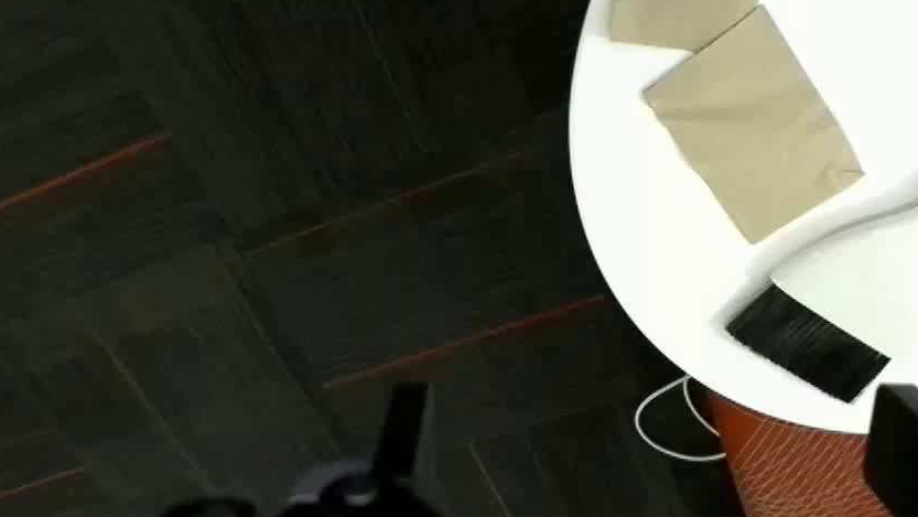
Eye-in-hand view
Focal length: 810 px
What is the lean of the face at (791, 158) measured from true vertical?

89 degrees.

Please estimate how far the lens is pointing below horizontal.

65 degrees.

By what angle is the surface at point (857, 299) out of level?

3 degrees.

